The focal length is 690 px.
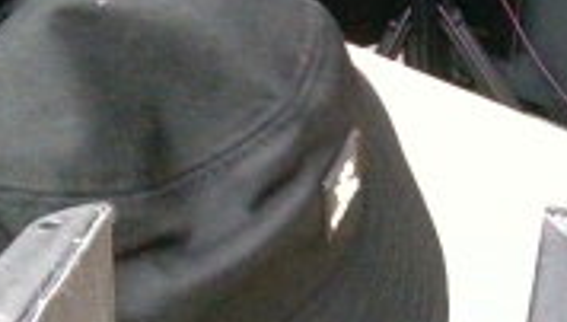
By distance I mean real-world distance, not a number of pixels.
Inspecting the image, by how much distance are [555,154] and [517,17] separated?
3.447 feet

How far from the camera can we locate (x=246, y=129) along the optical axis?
0.746 feet

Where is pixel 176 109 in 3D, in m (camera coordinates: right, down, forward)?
(-0.035, -0.016, 0.224)

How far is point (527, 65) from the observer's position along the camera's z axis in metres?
1.532

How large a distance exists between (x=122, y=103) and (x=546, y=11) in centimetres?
137.7

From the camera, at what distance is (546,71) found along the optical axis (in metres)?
1.510

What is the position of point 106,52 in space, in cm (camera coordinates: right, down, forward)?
(-5.6, -3.4, 21.9)

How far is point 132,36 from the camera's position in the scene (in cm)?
21.9

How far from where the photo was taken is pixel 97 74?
218 mm

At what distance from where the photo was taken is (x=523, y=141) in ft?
1.769

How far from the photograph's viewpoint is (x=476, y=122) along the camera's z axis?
569 mm

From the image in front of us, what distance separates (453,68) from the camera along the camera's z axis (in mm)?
1631

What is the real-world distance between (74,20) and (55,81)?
0.065 feet

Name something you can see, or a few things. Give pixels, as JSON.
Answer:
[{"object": "hat", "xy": [170, 212]}]
